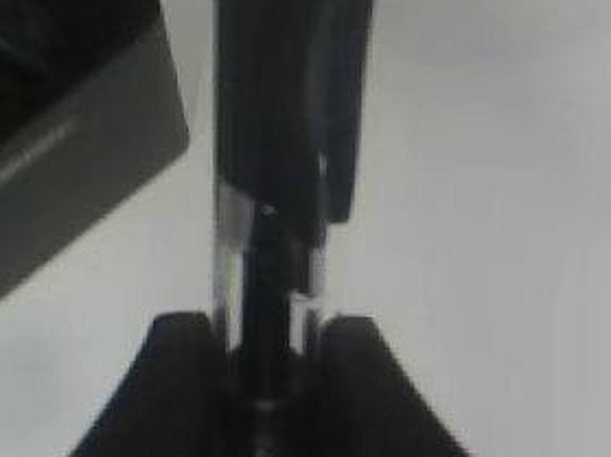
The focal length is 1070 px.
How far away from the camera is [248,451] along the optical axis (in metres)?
0.111

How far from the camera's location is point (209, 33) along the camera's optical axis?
289mm

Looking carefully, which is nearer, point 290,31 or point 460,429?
point 290,31

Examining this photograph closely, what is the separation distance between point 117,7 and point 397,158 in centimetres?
11.1

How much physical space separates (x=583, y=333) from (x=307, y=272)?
0.628ft

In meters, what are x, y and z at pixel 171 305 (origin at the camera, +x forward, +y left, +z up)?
(0.279, 0.034, -0.020)

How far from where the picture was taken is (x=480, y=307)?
11.13 inches

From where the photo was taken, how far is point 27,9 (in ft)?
0.775

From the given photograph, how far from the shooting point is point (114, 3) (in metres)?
0.196

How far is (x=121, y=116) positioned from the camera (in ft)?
0.700

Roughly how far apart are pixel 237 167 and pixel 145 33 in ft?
0.303

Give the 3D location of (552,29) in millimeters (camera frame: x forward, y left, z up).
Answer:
(295, -67, 54)

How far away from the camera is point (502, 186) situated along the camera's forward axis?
288 millimetres

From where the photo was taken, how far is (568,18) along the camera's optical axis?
0.295 meters

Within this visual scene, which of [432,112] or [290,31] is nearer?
[290,31]

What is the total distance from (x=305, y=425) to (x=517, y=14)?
20.8cm

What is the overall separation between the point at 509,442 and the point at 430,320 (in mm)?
35

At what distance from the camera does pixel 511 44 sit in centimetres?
29.3

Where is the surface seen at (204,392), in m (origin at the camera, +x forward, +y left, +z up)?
(0.102, 0.009, -0.015)

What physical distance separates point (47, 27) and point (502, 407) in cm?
14.6
